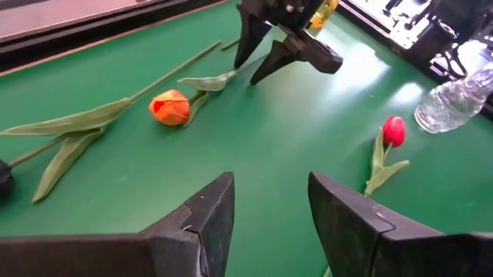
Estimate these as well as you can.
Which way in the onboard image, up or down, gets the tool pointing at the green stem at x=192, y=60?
up
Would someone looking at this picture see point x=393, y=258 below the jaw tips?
yes
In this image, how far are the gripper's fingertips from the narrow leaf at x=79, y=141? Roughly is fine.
~19 centimetres
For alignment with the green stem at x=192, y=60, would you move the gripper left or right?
left
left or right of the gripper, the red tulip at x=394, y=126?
right
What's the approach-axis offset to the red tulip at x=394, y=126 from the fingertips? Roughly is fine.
~25 centimetres
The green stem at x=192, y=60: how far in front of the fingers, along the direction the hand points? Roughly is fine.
~25 centimetres
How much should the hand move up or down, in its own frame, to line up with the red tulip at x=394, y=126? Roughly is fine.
down: 5 centimetres
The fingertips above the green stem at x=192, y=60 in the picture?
no
